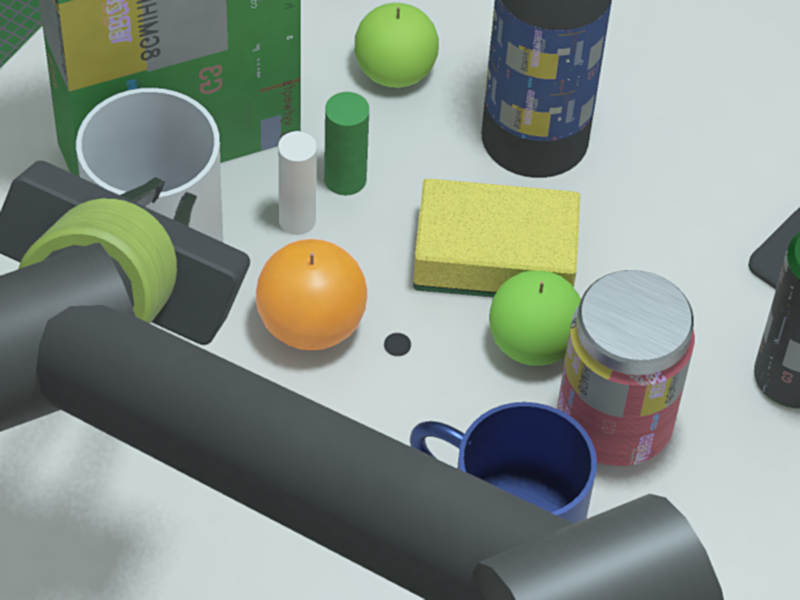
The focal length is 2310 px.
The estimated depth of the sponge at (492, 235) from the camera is 5.0 ft.
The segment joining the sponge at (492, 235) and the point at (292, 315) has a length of 0.5 ft.
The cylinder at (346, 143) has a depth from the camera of 5.0 ft.
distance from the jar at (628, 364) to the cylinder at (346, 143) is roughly 0.9 ft
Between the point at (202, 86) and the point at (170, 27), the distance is 0.2 ft.
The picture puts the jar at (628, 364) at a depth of 4.5 ft.
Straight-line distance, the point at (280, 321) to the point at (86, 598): 0.7 ft.
